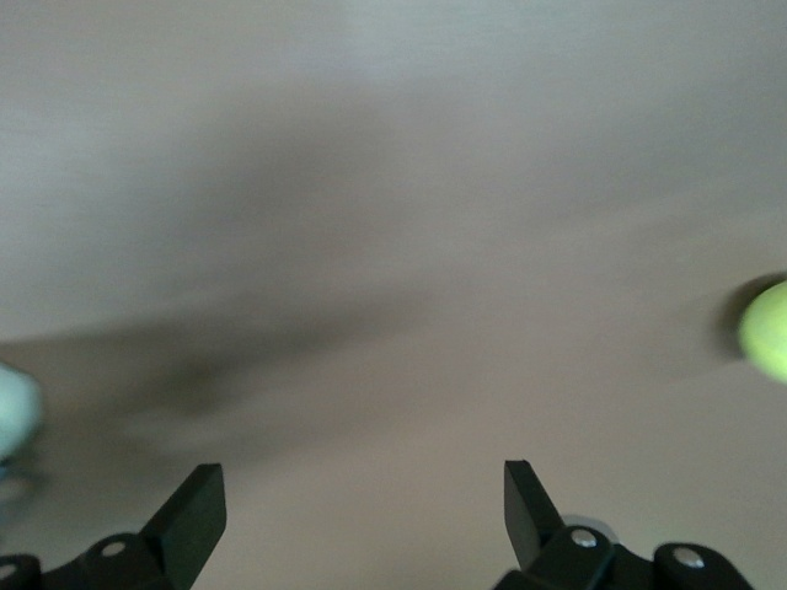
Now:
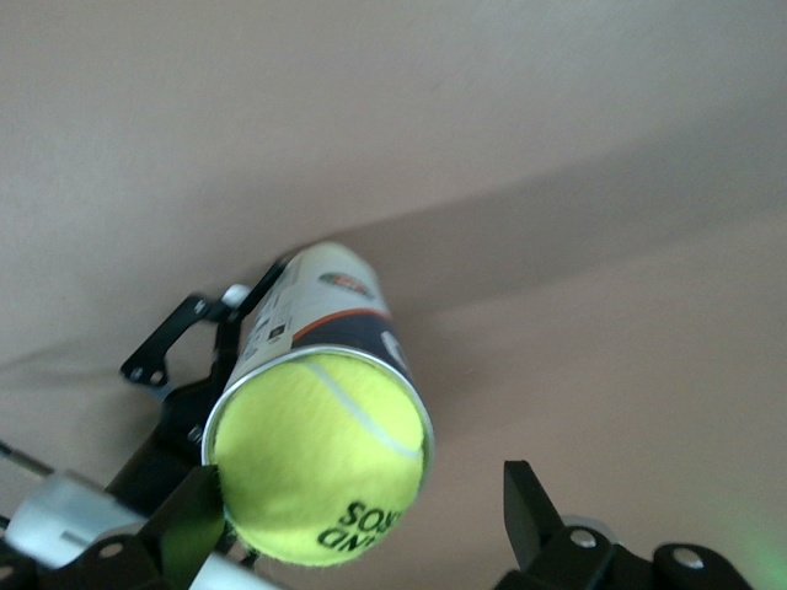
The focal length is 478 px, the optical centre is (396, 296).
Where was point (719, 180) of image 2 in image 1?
[366, 294]
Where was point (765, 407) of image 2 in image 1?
[471, 495]
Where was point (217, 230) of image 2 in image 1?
out of view
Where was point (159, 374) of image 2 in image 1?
out of view
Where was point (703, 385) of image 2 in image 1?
[404, 478]
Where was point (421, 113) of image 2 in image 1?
[17, 231]
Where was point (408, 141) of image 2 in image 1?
[14, 258]
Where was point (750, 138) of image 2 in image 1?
[387, 255]
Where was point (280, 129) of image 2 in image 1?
out of view
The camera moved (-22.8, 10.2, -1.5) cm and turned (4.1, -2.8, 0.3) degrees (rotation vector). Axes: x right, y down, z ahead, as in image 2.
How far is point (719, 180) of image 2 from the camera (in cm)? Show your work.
Same point in image 1: (366, 294)
Lens distortion: small
With the camera's turn undone = (366, 294) rotated by (-4.1, 2.8, -0.3) degrees = (389, 328)
Parallax in x = 389 - 719 = -330 px
Pixels from centre = 389 - 396 = -7 px
Depth = (focal length * move right - pixels from centre * move ahead) / parallax = (478 * (-22.8) - (-7) * (-1.5)) / (-330) = (-10898.4 - 10.5) / (-330) = -10908.9 / (-330) = 33.1 cm
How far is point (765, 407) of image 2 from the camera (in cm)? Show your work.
Same point in image 1: (471, 495)
Lens distortion: small
With the camera's turn undone = (471, 495) rotated by (-4.1, 2.8, -0.3) degrees = (499, 538)
Parallax in x = 499 - 765 = -266 px
Pixels from centre = 499 - 396 = 103 px
Depth = (focal length * move right - pixels from centre * move ahead) / parallax = (478 * (-22.8) - 103 * (-1.5)) / (-266) = (-10898.4 - (-154.5)) / (-266) = -10743.9 / (-266) = 40.4 cm
